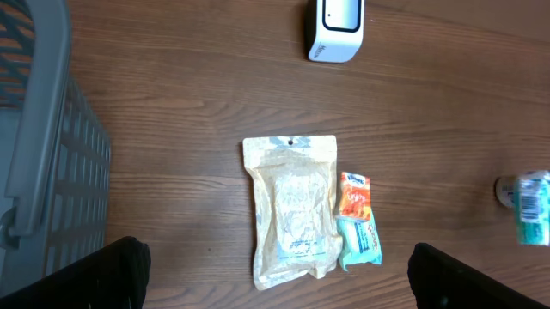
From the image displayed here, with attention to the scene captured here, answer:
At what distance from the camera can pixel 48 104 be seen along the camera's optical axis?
14.7cm

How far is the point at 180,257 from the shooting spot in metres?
0.406

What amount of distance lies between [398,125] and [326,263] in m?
0.302

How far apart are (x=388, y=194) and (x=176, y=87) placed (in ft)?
1.362

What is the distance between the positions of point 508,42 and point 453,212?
1.533ft

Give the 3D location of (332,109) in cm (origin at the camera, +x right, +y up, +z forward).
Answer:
(10.3, 8.5, 51.6)

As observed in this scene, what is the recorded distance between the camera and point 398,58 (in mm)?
578

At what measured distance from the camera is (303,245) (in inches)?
16.60

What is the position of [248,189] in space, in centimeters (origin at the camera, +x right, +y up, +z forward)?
(-4.4, -5.4, 44.9)

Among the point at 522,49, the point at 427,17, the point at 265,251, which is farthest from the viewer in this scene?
the point at 522,49

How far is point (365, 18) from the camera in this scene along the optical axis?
0.574 m

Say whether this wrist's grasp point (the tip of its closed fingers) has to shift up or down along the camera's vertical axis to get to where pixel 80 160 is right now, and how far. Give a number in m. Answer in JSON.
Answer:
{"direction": "up", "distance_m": 0.029}

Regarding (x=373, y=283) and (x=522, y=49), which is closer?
(x=373, y=283)

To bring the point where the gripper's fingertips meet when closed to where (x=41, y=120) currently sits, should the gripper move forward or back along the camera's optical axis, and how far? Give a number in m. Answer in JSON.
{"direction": "forward", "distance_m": 0.049}

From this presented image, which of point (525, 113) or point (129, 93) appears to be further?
point (525, 113)

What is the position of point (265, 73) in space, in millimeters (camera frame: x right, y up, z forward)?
(-18, 145, 493)

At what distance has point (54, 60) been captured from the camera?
15.2cm

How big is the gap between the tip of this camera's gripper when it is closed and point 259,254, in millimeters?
340

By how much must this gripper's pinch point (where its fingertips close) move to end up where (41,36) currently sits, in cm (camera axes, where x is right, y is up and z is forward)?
(-12.8, 9.9, 5.7)

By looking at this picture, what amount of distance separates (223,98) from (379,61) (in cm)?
32.7

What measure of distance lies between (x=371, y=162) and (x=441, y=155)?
16.5 centimetres

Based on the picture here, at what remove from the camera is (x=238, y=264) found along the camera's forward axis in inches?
16.73

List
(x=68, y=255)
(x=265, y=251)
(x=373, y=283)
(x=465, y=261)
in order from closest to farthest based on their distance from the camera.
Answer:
(x=68, y=255), (x=265, y=251), (x=373, y=283), (x=465, y=261)

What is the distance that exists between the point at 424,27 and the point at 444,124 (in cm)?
22.1

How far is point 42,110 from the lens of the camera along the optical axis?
0.477 ft

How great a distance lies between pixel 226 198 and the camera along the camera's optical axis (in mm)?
437

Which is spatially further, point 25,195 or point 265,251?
point 265,251
